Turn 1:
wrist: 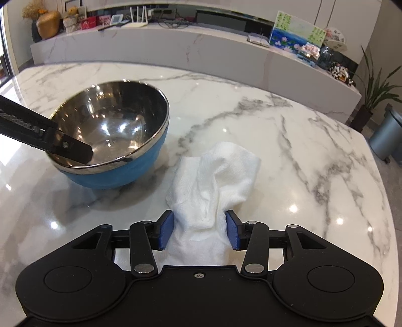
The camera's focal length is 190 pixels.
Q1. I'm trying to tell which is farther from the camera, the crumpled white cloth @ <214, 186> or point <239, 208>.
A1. point <239, 208>

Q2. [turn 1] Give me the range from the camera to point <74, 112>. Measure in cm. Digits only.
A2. 17.0

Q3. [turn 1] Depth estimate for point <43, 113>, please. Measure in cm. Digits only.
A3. 24.9

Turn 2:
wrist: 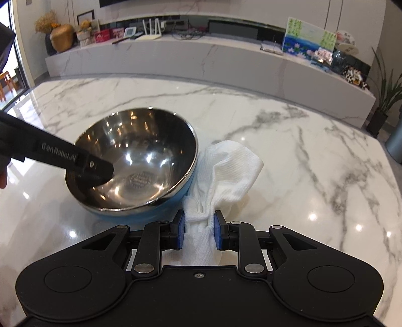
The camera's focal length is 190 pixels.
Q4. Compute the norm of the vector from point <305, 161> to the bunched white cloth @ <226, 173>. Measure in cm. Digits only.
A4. 17.5

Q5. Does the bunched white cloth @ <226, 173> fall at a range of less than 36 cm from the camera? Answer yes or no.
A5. Yes.

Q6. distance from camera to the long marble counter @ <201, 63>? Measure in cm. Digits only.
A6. 118.5

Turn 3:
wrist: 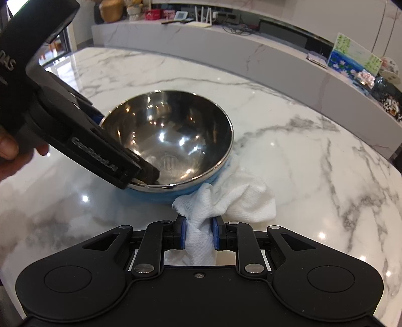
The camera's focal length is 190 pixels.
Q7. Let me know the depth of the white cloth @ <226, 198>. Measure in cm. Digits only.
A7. 13.7

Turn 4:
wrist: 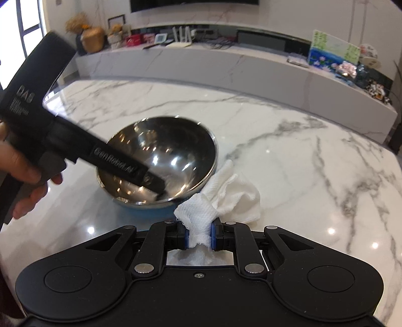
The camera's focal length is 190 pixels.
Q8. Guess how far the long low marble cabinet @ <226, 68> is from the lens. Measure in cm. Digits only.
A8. 121.8

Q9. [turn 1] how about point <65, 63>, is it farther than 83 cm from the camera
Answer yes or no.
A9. Yes.

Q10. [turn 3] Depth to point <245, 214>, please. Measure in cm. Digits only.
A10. 14.6

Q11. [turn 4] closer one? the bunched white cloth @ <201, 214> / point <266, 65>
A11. bunched white cloth @ <201, 214>

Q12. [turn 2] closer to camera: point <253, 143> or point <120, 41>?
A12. point <253, 143>

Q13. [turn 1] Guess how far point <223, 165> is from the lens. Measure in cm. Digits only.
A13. 14.5

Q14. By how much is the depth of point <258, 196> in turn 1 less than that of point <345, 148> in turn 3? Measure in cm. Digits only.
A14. 7.6

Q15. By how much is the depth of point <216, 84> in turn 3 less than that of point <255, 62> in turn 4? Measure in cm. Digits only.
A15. 73.6

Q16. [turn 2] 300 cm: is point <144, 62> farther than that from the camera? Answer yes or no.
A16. No.

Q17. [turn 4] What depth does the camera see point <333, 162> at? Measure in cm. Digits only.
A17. 26.8

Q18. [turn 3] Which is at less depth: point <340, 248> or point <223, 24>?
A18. point <340, 248>

